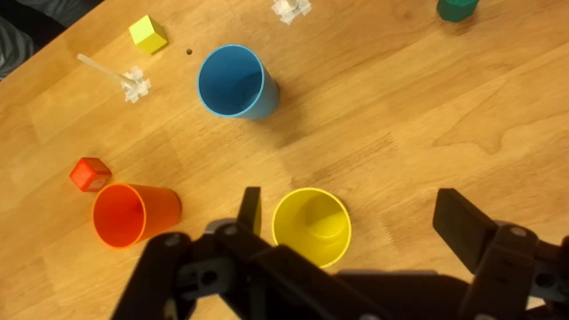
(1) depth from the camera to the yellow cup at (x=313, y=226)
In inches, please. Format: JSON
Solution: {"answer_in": 15.6}
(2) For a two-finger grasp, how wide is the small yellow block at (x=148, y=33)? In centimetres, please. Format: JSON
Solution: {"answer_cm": 4.3}
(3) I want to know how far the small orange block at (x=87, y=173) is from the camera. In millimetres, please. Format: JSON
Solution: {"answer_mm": 462}
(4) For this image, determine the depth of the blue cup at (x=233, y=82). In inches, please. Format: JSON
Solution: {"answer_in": 15.9}
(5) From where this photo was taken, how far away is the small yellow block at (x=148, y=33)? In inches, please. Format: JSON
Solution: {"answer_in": 17.3}
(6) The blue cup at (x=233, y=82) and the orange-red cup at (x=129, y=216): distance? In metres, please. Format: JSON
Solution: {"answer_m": 0.222}
